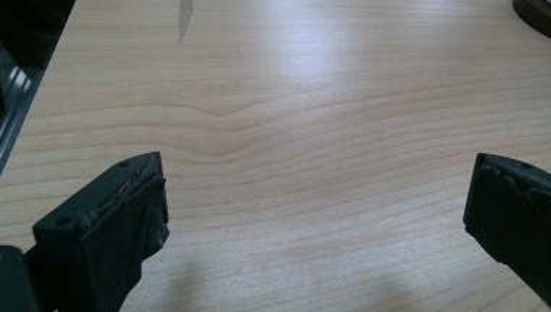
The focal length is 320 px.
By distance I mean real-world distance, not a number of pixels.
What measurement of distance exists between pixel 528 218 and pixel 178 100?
0.15m

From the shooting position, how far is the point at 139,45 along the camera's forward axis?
0.19 meters

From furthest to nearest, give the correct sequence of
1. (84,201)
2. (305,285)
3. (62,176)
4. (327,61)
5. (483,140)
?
(327,61) → (483,140) → (62,176) → (305,285) → (84,201)

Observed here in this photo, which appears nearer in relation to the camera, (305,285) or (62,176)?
(305,285)

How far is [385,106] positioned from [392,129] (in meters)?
0.02

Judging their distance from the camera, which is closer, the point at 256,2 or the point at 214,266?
the point at 214,266

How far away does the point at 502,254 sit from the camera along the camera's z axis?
0.08m

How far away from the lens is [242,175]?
0.446ft

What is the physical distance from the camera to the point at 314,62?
0.618 ft

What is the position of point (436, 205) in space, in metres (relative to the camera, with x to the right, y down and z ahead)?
(0.068, 0.021, 0.130)

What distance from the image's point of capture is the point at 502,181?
0.07 meters

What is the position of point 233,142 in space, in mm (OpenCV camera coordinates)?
(-19, -6, 147)

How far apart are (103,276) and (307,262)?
2.71 inches

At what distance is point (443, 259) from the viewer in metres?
0.12

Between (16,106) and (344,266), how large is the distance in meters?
1.14

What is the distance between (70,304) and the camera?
0.204 ft

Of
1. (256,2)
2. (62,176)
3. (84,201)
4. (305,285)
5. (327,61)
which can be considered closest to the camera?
(84,201)

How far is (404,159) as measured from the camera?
14.5cm

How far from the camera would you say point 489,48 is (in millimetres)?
208

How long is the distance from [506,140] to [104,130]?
19.7cm

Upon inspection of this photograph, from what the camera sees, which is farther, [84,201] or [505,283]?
[505,283]

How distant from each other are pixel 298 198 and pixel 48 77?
15.0 cm

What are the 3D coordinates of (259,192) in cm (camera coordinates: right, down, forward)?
(-0.7, 1.5, 13.1)
